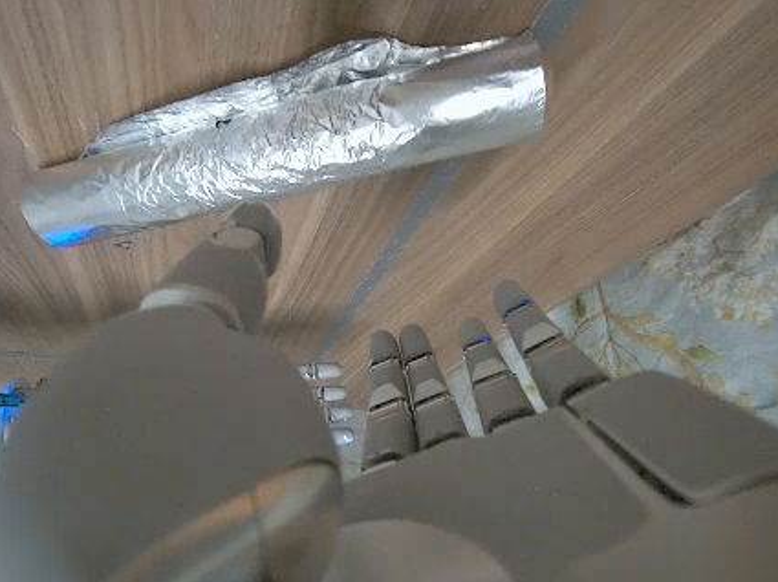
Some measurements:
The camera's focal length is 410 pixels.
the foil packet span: 11 inches
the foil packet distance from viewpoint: 8 inches
